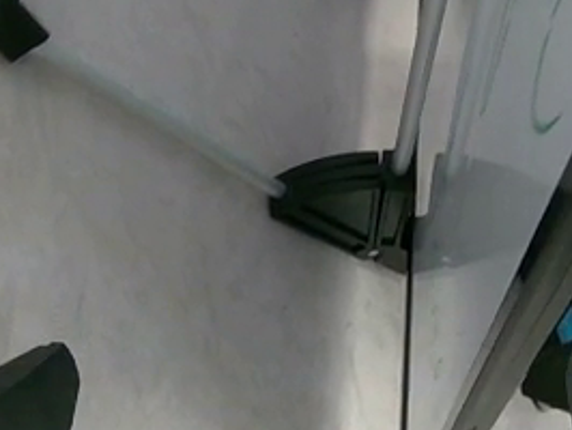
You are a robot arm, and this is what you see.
depth reading for the point at 351,26 = 31.4cm
lens-to-point at 377,327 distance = 27.3cm
relative depth the point at 345,192 wrt the point at 155,342 = 3.9cm
the point at 91,342 or the point at 140,147 in front = the point at 91,342
sensor-to-point at 82,80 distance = 20.4cm
real distance the point at 377,327 to the point at 82,80 = 12.4cm
the point at 345,192 → the point at 91,342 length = 8.6cm
